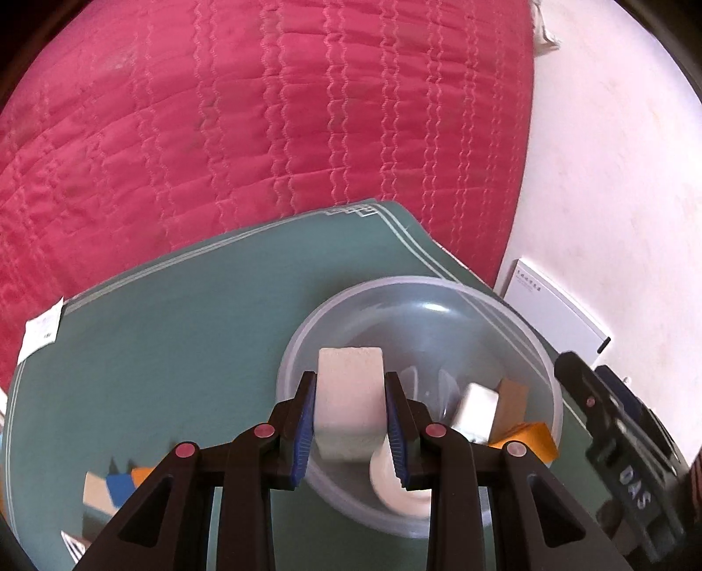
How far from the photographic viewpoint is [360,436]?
0.11 m

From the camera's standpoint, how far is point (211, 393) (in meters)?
0.21

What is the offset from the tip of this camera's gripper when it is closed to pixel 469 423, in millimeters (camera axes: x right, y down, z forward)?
(82, 46, 33)

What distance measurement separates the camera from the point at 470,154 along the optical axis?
49.1 centimetres

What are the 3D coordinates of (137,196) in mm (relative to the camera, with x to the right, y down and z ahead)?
(-331, -172, 291)

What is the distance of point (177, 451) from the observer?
6.1 cm

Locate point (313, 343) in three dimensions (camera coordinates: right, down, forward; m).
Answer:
(-0.030, 0.028, 0.211)

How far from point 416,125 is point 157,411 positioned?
1.881 ft

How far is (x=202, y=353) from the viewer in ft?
0.78

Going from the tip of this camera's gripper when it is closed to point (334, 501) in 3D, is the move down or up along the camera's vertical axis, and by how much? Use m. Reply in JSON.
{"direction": "down", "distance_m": 0.075}

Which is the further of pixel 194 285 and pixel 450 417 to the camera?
pixel 194 285

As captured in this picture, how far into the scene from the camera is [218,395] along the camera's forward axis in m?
0.21

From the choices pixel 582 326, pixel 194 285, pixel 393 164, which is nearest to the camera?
pixel 194 285

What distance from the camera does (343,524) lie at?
0.14 m

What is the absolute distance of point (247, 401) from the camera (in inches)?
8.08

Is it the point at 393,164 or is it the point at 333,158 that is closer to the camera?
the point at 333,158

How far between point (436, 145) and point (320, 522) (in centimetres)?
59.6

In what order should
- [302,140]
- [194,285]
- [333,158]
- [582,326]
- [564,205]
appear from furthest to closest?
[582,326], [564,205], [333,158], [302,140], [194,285]

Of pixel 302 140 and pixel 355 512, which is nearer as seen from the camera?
pixel 355 512

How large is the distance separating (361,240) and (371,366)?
0.28 metres

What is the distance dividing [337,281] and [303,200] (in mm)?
203

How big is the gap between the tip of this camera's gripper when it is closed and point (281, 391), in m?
0.07

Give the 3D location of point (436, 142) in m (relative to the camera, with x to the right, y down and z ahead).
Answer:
(0.168, -0.331, 0.447)

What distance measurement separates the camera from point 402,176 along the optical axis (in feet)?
1.55

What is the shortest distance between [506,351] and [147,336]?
1.261ft

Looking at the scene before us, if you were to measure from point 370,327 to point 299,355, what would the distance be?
0.247ft

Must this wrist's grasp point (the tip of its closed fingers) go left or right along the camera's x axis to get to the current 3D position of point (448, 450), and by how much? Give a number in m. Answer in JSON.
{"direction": "right", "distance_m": 0.028}
